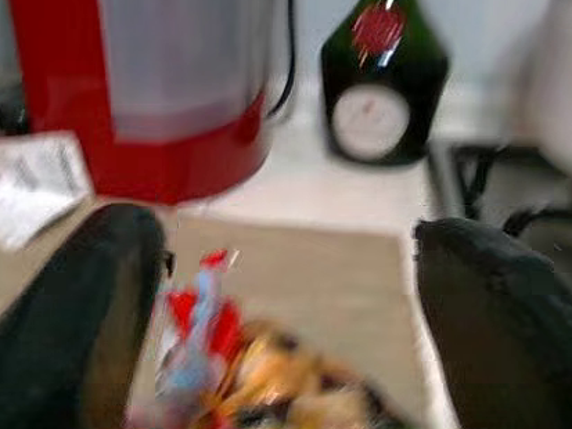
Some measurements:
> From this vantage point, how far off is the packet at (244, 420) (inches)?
Close to 7 in.
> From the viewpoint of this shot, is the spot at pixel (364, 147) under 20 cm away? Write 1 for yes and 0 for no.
0
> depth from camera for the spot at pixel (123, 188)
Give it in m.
It's 0.36 m away.
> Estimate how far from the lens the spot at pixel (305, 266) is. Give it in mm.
Close to 318 mm.
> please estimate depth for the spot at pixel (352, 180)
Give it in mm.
429 mm from the camera.
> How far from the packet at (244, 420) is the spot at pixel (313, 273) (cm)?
~15 cm
